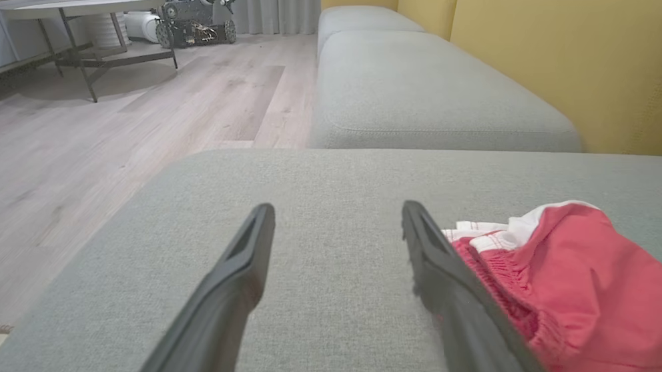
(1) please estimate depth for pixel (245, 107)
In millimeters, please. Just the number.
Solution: 1638
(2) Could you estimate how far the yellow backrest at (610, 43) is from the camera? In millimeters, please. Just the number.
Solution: 626
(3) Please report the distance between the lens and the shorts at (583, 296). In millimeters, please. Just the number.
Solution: 184
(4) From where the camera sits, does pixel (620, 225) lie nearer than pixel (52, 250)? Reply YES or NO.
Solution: YES
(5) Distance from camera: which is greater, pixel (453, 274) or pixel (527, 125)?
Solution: pixel (527, 125)
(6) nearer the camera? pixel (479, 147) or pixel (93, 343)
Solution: pixel (93, 343)
